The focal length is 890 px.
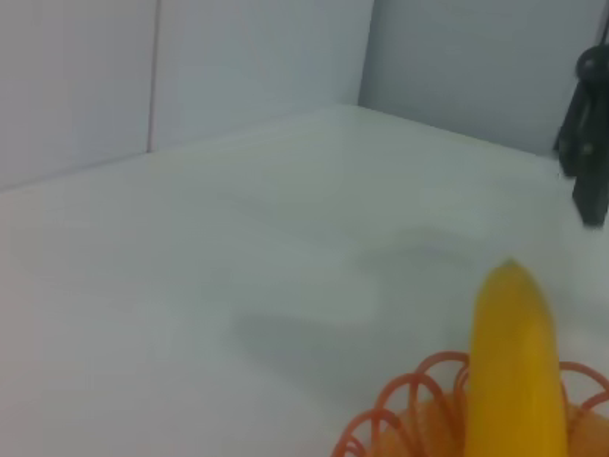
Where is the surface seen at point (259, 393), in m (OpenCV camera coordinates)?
(-0.023, 0.083, 0.450)

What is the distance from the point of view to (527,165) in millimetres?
903

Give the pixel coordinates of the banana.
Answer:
(515, 450)

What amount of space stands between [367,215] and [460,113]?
0.363m

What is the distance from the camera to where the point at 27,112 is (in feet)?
2.073

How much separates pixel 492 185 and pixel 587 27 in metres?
0.232

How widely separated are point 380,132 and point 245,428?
57.6 cm

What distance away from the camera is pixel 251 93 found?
0.864 metres

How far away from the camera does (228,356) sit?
47.8 cm

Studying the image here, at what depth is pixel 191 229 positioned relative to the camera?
63.4cm

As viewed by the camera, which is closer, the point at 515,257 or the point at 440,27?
the point at 515,257

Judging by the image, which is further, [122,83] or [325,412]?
[122,83]

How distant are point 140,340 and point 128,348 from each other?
0.037ft

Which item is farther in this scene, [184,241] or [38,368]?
[184,241]

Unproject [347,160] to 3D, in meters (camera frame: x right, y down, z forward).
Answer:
(0.040, -0.063, 0.839)

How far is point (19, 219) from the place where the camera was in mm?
610

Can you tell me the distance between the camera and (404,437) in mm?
358

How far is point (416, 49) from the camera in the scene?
1.036m
